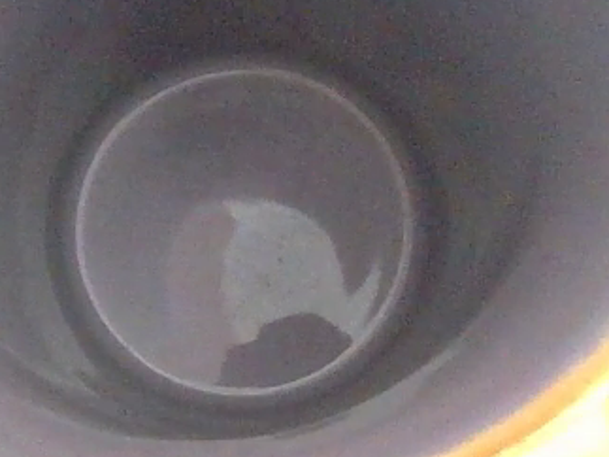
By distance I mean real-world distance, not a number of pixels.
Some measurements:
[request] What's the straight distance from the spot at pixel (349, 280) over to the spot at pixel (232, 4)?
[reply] 54 mm or so.
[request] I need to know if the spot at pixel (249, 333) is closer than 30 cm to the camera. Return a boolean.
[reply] true
